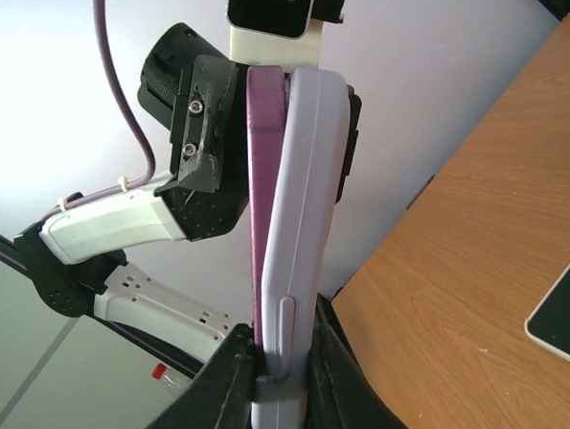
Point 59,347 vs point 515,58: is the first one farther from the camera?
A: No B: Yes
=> B
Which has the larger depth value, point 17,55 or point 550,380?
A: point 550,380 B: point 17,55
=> B
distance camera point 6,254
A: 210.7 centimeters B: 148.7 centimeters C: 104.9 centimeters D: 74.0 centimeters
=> D
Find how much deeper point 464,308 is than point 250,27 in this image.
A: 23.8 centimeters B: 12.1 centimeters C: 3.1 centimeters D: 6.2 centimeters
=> A
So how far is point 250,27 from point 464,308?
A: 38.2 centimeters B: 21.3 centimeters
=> A
